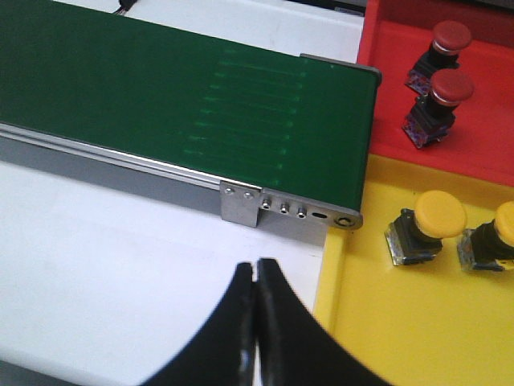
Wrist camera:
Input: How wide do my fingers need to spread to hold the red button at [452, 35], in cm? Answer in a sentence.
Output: A grasp on the red button at [452, 35] requires a jaw opening of about 3.7 cm.
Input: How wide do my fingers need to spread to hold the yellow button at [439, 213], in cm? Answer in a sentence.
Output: A grasp on the yellow button at [439, 213] requires a jaw opening of about 3.7 cm.
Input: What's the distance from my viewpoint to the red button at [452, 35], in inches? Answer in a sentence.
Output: The red button at [452, 35] appears at a camera distance of 15.4 in.
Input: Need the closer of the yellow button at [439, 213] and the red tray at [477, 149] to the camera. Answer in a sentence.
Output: Of the yellow button at [439, 213] and the red tray at [477, 149], the shallower in depth is the yellow button.
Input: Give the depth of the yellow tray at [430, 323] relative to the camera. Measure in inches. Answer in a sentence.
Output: Measured from the camera, the yellow tray at [430, 323] is 12.8 in away.
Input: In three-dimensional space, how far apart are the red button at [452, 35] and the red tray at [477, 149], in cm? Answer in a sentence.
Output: The 3D distance between the red button at [452, 35] and the red tray at [477, 149] comes to 11.8 cm.
